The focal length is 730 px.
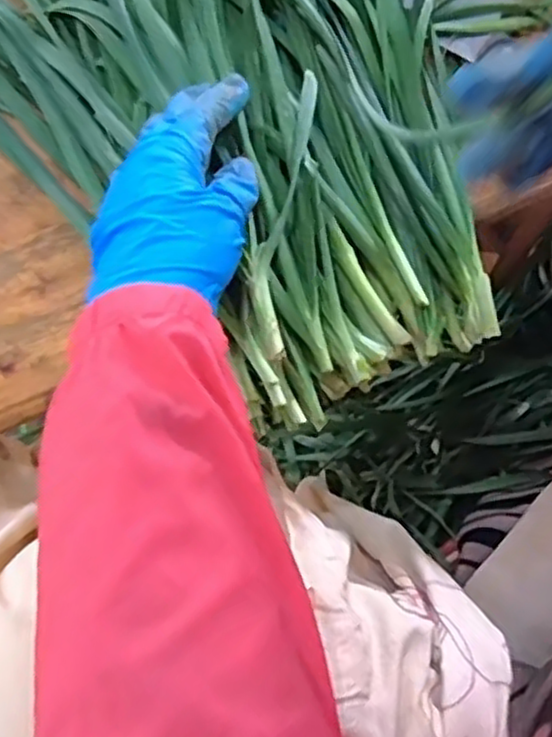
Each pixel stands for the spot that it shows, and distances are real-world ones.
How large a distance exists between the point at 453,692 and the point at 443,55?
15.25 inches

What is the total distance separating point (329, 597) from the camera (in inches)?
13.69

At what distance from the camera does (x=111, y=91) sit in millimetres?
446

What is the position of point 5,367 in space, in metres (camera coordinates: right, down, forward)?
(-0.165, -0.002, 0.455)

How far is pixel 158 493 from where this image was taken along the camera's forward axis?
264 mm

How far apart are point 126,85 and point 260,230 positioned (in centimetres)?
13.8

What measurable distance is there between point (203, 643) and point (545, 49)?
23.8 cm

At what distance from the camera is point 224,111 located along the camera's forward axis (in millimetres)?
373

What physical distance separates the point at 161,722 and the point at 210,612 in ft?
0.121

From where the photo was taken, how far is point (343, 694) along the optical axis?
32.8 centimetres

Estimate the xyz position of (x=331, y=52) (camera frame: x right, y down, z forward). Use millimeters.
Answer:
(35, -196, 434)

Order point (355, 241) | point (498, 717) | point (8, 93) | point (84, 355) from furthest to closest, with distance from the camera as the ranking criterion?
point (8, 93) > point (355, 241) > point (498, 717) > point (84, 355)

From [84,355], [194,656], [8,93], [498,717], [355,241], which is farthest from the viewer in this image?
[8,93]

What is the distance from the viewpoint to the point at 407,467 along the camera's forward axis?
2.362 feet

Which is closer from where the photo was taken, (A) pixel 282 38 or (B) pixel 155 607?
(B) pixel 155 607

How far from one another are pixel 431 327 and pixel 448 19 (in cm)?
22.4

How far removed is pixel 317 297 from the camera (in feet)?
1.275

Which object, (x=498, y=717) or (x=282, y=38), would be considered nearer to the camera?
(x=498, y=717)

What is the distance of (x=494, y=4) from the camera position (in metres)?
0.469

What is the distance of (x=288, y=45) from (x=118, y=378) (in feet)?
0.911

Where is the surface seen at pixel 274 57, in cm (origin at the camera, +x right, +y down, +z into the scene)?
(-0.1, -19.1, 43.1)

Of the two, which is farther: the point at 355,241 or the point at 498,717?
the point at 355,241

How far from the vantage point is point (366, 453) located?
28.92 inches
